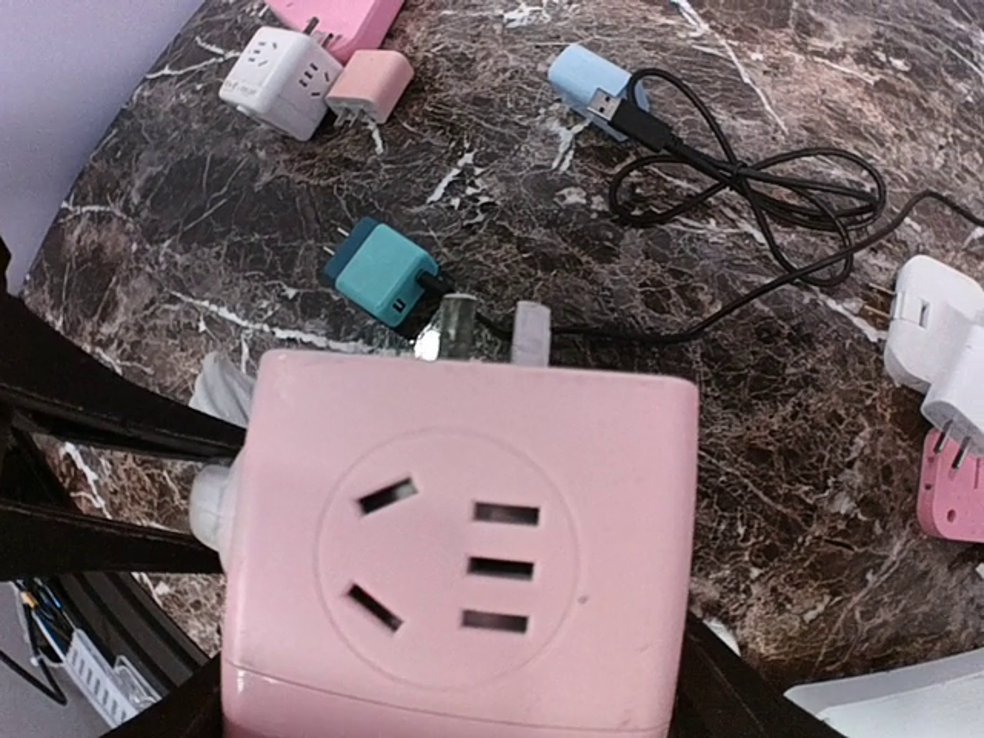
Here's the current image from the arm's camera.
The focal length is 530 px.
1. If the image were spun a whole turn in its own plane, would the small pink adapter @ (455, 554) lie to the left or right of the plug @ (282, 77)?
Right
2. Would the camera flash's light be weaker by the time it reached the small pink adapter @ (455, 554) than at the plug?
No
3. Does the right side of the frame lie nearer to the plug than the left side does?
No
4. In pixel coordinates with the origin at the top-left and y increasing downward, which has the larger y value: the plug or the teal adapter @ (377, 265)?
The teal adapter
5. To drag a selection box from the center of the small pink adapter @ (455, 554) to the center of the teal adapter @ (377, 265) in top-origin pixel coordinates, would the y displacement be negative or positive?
Negative
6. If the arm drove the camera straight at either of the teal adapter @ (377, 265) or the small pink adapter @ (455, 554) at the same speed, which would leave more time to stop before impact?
The teal adapter
